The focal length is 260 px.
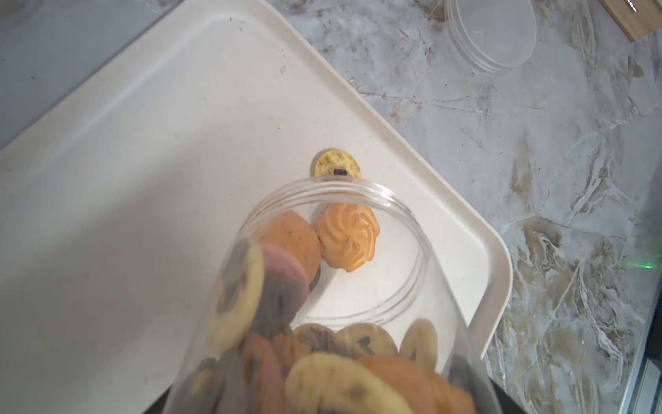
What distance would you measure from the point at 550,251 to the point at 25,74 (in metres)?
0.361

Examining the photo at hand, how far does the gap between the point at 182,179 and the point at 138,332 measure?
0.074 meters

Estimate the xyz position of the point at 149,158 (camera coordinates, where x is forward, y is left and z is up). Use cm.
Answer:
(14.1, 9.5, 2.3)

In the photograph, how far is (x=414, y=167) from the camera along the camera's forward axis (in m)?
0.185

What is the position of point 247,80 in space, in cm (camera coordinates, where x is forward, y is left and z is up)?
(16.3, 5.0, 7.0)

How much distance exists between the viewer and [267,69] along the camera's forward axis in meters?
0.167

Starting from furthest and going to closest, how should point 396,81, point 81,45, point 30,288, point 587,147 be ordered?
point 587,147, point 396,81, point 81,45, point 30,288

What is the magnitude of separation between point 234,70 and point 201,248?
99 mm

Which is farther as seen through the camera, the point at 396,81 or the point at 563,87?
the point at 563,87

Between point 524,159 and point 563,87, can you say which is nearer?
point 524,159

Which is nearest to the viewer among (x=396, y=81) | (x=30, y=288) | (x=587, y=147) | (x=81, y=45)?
(x=30, y=288)

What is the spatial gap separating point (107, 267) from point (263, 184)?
0.084 metres

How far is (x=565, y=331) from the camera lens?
8.53 inches

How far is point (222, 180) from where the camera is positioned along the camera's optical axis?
0.493 feet

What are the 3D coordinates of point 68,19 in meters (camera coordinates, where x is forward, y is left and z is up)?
(0.143, 0.135, 0.090)

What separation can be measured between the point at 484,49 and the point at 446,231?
149mm

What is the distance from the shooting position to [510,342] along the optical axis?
19.8 cm

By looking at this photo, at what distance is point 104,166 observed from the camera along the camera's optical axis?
13.5 cm

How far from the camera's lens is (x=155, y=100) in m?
0.146

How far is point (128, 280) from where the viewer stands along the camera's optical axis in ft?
0.431

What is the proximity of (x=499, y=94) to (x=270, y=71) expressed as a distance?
0.191 meters

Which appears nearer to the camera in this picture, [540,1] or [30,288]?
[30,288]

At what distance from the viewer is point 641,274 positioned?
0.254 metres
